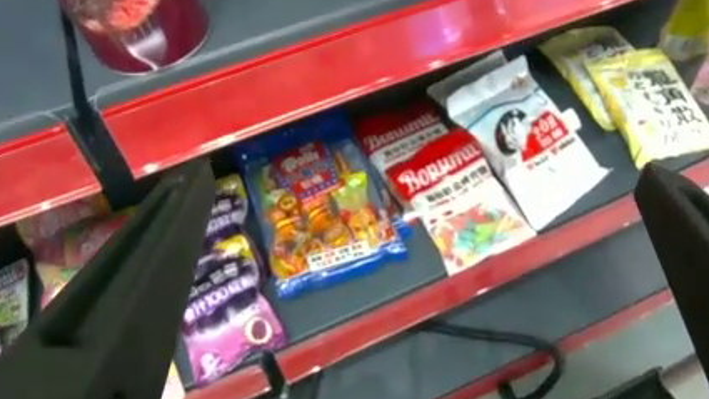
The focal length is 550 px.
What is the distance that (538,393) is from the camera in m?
0.99

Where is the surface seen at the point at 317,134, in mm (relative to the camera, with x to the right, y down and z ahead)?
(-48, -89, 754)

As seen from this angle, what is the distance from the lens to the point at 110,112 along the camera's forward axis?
11.37 inches

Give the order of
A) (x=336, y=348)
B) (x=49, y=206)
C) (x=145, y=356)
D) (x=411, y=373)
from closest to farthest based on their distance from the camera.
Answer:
(x=145, y=356), (x=49, y=206), (x=336, y=348), (x=411, y=373)

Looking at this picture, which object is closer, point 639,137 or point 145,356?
point 145,356

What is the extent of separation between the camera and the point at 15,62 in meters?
0.32

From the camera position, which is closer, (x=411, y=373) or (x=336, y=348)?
(x=336, y=348)

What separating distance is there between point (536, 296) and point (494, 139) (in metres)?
0.47

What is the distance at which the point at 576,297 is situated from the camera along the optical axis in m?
1.05

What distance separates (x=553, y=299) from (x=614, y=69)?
0.47 m

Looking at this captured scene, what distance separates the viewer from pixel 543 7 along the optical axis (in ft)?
1.09

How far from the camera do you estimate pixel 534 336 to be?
40.13 inches

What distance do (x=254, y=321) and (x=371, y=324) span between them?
0.14 metres

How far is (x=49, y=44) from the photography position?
12.75 inches

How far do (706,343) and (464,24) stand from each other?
25.9cm

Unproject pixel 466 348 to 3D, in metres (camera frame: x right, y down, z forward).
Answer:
(0.213, 0.281, 1.016)

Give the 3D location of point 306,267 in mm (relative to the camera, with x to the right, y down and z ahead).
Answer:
(-55, 81, 649)

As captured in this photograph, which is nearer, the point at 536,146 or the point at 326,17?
the point at 326,17

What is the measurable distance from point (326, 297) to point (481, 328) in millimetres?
485

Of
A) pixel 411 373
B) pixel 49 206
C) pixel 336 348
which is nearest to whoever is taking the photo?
pixel 49 206

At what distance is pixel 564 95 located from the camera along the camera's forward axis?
79.6cm

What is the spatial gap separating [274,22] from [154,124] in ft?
0.28

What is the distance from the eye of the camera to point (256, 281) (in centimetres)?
66.2
